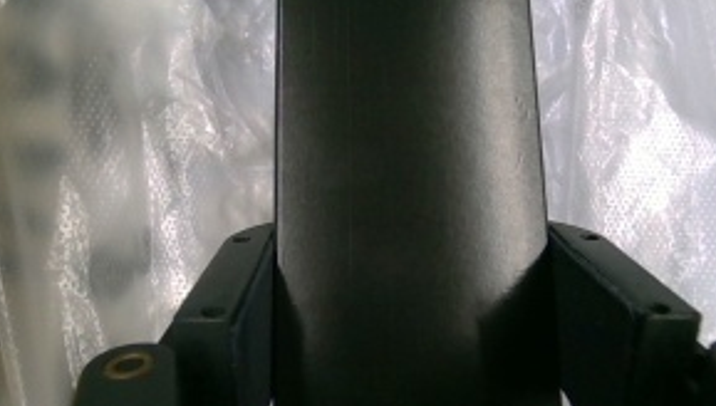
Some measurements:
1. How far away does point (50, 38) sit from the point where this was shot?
12.5cm
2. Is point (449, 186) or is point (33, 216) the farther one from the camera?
point (33, 216)
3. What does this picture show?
A smooth, dark object sits between two black gripper fingers, with shiny, crinkled clear plastic behind it.
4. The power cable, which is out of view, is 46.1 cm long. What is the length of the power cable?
The power cable is 46.1 cm long.
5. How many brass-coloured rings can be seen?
There is one brass-coloured ring.
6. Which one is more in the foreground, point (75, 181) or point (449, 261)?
point (449, 261)
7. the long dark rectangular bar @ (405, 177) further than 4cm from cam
yes
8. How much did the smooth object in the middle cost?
I can't tell its price from the photo.
